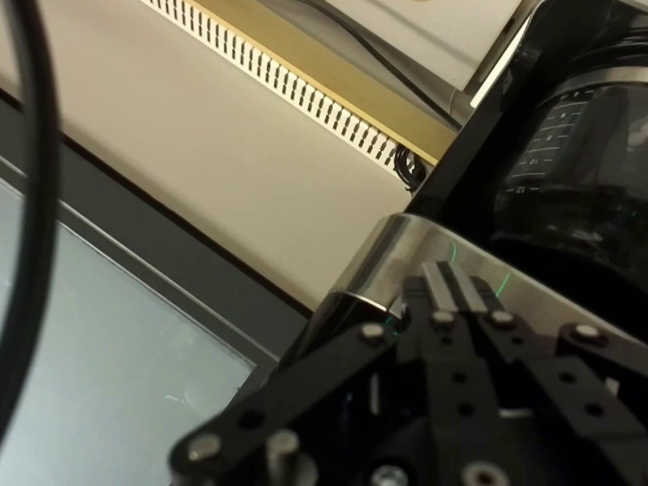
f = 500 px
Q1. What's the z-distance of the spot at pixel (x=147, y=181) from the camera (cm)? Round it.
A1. 62 centimetres.

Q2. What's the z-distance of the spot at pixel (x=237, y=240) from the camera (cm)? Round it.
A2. 61 centimetres.

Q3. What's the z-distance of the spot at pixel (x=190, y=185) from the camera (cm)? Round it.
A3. 61 centimetres.

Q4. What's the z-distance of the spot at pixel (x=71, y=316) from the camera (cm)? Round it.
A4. 66 centimetres.

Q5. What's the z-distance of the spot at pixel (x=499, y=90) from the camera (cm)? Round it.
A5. 30 centimetres.

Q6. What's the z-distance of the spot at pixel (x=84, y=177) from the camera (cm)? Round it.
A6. 63 centimetres.

